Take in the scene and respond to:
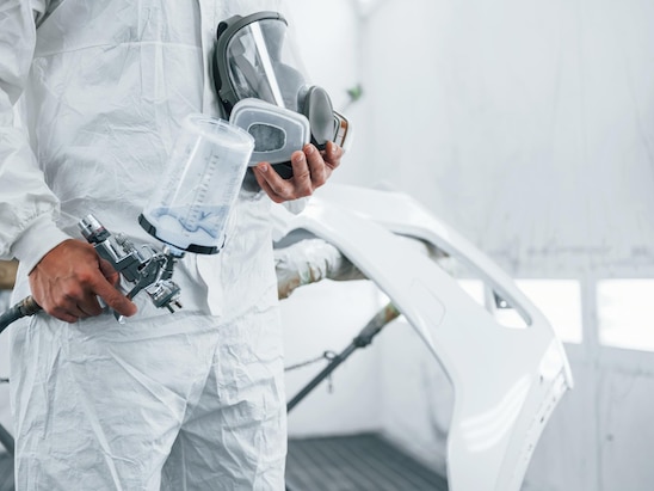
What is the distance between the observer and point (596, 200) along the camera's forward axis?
1531mm

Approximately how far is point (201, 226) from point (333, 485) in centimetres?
183

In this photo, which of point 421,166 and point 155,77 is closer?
point 155,77

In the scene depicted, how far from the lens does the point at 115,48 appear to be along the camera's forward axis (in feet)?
2.14

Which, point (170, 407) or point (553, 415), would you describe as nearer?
point (170, 407)

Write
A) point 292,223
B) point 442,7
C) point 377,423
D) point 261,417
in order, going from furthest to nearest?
point 377,423
point 442,7
point 292,223
point 261,417

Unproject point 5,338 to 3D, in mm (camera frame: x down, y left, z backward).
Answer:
(373, 1289, -2340)

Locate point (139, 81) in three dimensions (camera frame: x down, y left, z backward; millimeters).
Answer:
(-180, 207, -645)

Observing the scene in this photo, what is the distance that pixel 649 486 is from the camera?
1395 millimetres

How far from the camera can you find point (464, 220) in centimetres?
212

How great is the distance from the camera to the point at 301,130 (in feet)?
2.13

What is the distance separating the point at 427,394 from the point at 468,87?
48.0 inches

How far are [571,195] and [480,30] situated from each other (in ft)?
2.31

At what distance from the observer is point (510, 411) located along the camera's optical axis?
3.09 ft

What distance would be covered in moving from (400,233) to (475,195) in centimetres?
88

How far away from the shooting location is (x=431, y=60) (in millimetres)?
2291

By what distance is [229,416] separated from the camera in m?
0.70

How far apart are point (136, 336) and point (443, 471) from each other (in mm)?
1990

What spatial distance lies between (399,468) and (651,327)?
4.27 ft

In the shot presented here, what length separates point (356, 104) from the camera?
282 centimetres

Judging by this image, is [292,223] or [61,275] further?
[292,223]

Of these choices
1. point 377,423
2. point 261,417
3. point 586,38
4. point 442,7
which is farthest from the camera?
point 377,423

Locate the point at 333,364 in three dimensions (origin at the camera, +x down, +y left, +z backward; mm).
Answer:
(338, -18, -1670)
